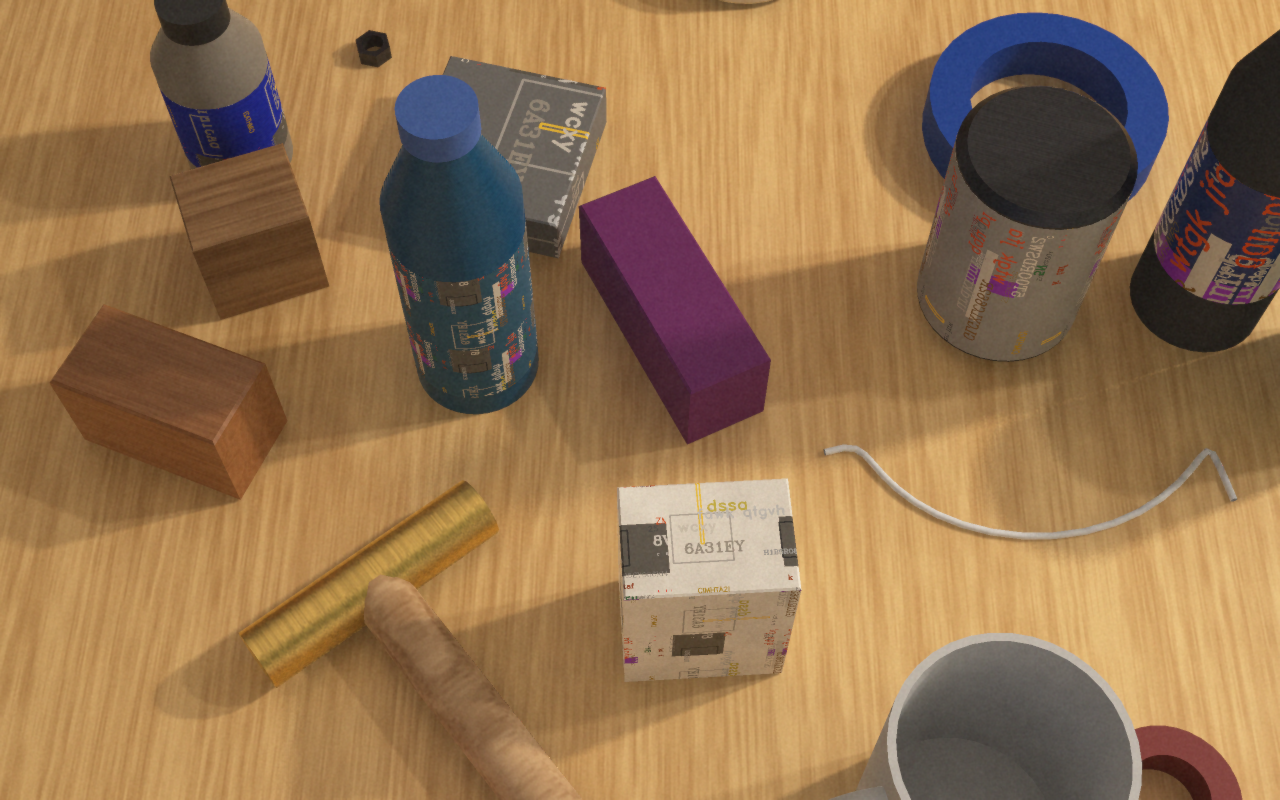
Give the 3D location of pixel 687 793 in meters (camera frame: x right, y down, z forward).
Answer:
(0.019, 0.155, 0.621)

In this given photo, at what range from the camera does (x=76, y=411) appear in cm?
67.1

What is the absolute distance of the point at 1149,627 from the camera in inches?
25.85

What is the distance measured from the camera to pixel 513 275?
24.87 inches

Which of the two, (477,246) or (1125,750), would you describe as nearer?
(1125,750)

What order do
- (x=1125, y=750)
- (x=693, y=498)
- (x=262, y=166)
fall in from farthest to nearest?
(x=262, y=166) → (x=693, y=498) → (x=1125, y=750)

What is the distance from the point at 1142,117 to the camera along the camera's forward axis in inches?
29.99

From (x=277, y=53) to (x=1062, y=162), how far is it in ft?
1.327

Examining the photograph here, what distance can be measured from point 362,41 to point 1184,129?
416 millimetres

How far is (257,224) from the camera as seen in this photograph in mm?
689

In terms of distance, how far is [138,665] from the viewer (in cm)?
64.6

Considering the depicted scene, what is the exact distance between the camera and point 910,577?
2.190 feet

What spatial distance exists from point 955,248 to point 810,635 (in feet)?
0.573

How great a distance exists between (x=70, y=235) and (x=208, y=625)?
219mm

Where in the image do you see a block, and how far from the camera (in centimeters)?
(249, 231), 68.7 centimeters

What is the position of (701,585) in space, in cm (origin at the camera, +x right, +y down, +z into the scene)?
(2.2, 6.7, 57.1)

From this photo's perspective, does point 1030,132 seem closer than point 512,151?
Yes

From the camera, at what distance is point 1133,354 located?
2.372ft
